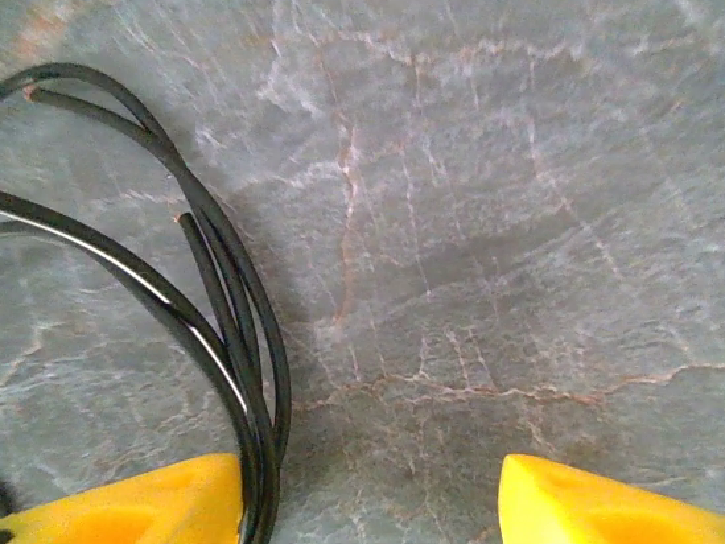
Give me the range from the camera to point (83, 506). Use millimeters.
71 mm
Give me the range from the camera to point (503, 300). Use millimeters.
105 mm
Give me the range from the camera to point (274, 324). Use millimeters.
113 mm
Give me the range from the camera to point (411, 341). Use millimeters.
109 mm
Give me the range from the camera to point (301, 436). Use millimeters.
114 mm
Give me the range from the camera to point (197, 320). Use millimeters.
113 mm
